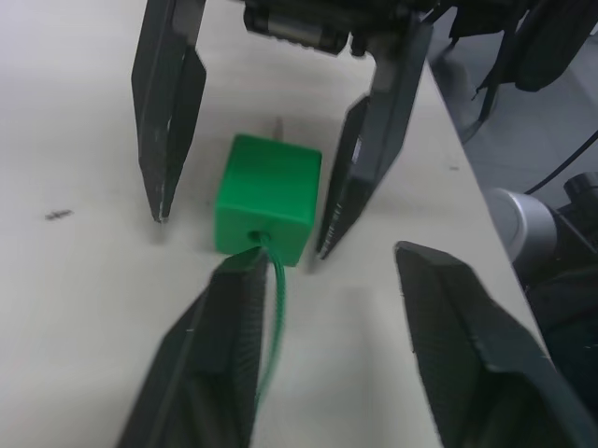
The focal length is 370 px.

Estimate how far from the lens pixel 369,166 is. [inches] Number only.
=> 4.0
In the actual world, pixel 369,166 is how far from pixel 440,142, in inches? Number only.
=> 3.4
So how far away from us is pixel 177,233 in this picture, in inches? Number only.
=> 4.7
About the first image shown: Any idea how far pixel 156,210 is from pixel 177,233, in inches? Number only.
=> 0.7
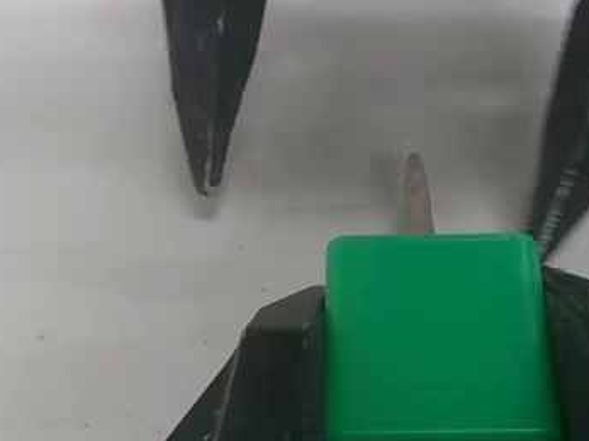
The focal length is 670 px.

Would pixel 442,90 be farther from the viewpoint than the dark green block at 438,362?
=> Yes.
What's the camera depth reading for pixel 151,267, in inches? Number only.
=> 4.6
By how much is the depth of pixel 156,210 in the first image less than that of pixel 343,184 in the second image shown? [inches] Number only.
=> 0.9
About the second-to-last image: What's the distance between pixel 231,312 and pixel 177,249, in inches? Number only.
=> 2.3
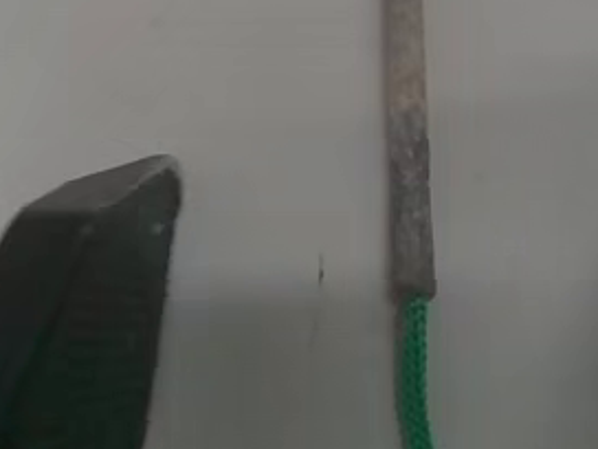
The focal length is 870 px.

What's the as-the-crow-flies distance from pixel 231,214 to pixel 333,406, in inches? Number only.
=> 1.0
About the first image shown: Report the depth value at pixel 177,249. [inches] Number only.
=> 4.6
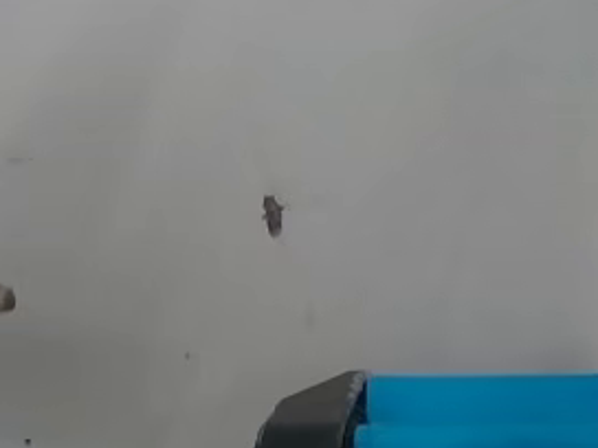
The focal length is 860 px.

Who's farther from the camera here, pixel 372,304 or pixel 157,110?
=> pixel 157,110
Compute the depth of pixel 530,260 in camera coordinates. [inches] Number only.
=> 4.5
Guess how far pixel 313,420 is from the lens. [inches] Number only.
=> 3.0
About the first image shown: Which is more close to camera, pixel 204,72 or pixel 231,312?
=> pixel 231,312
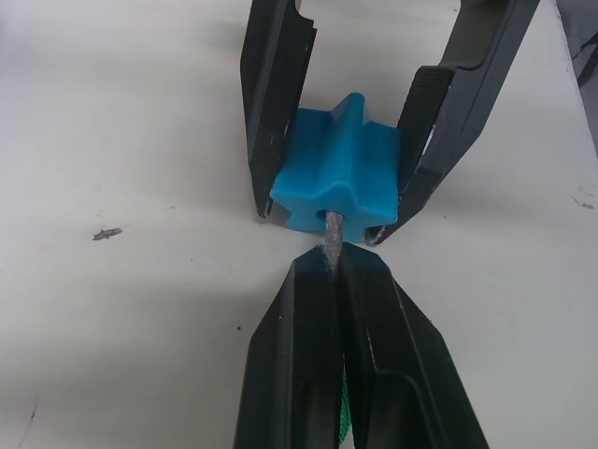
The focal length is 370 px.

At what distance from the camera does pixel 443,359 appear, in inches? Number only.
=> 2.4
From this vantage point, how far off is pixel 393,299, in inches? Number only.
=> 2.7
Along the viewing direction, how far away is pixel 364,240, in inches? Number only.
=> 4.2
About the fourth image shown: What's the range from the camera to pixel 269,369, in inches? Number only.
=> 4.5
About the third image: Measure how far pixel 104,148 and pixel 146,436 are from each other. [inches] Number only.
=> 1.3
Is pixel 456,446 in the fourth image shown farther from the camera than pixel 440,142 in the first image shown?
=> No.
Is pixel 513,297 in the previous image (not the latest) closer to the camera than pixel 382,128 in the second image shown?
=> Yes.
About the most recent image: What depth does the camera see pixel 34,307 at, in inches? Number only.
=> 3.6
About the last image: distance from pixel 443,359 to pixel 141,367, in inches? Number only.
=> 2.7
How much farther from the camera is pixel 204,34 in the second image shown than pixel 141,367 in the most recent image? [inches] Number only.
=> 1.0
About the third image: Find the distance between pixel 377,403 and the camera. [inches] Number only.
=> 3.7
